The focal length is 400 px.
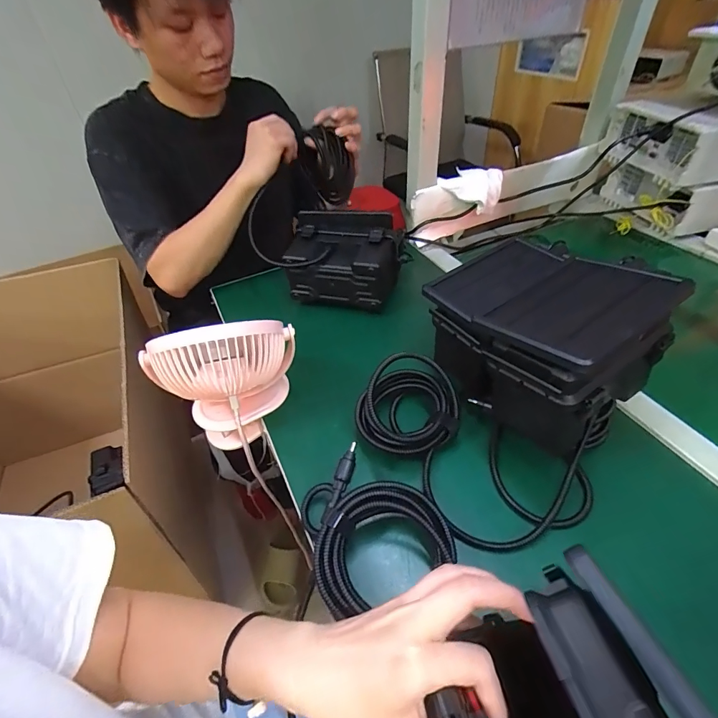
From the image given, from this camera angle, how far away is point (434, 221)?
0.777 meters

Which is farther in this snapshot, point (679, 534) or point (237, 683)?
point (679, 534)

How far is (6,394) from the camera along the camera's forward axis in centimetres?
92.3

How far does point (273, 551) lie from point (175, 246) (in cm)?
79.1

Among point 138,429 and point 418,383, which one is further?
point 138,429

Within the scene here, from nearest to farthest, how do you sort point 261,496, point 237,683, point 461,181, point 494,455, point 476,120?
point 237,683 → point 494,455 → point 461,181 → point 261,496 → point 476,120

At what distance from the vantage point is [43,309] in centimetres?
85.4

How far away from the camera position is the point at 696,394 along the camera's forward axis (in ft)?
2.103

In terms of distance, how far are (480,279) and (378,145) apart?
158.1 cm

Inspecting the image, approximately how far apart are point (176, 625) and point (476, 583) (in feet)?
0.767

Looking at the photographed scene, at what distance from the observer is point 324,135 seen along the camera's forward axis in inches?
25.93

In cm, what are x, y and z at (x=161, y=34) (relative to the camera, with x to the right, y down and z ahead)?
(-29.3, -48.2, 59.2)

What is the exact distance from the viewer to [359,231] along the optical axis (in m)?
0.636

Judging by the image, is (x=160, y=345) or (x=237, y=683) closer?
(x=237, y=683)

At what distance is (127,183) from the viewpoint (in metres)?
0.683

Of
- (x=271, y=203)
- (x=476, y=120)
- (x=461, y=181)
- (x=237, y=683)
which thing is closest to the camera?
(x=237, y=683)

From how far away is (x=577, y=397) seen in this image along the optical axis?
34.7 cm

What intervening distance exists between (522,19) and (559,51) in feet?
4.037

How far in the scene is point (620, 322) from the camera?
33.5 cm

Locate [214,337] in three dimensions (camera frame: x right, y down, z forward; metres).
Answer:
(-0.144, -0.022, 0.398)

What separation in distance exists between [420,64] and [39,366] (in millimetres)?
998

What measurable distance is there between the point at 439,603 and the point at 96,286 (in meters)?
0.925

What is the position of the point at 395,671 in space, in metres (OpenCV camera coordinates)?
(0.021, 0.177, 0.226)
